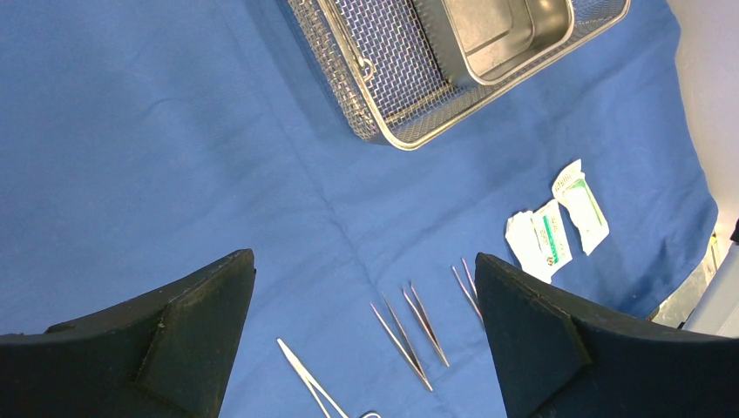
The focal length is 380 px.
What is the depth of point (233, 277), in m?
0.13
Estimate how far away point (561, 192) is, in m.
0.48
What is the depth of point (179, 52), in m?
0.28
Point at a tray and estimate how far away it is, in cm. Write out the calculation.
Position in the image: (488, 35)
Endpoints: (430, 43), (562, 43)
Span in pixels = 562 − 430 = 132 px
Physical span ≈ 13.9 cm
Distance = focal length × physical span / span in pixels = 380 × 13.9 / 132 = 40.0 cm
